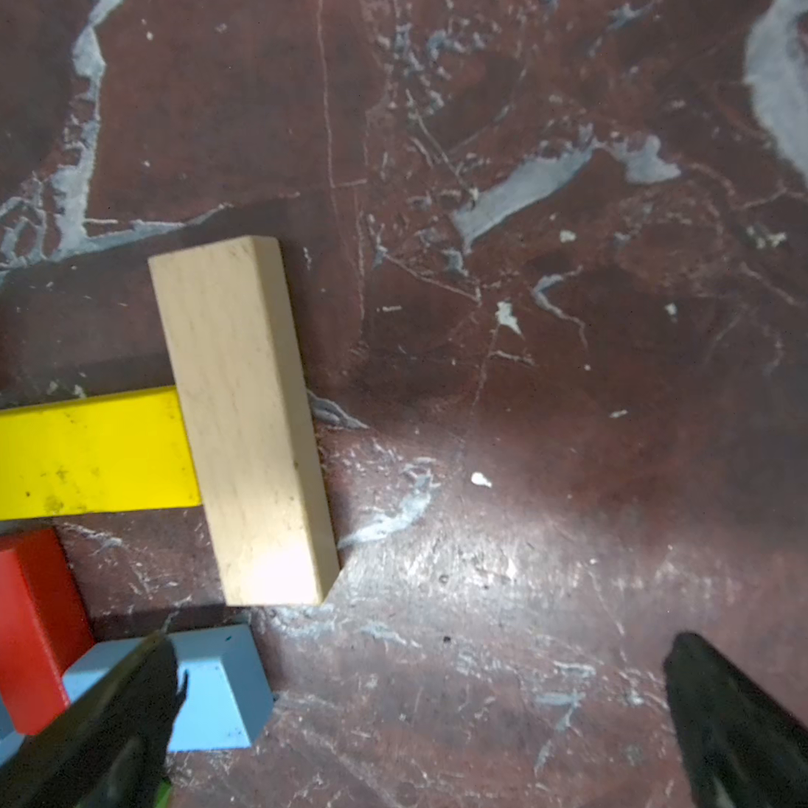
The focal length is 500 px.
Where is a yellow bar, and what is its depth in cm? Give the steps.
Location: (93, 454)
Endpoints: (54, 403), (69, 514)
Size in pixels = √((69 - 54)² + (514 - 403)²) = 112 px
Physical size ≈ 3.0 cm
Distance = focal length × physical size / size in pixels = 500 × 3.0 / 112 = 13.4 cm
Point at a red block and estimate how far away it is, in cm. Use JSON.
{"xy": [20, 596], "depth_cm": 15.5}
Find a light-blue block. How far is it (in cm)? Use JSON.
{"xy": [226, 709], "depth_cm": 14.5}
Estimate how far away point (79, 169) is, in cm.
13.9
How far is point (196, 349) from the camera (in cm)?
12.6
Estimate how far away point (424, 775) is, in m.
0.153
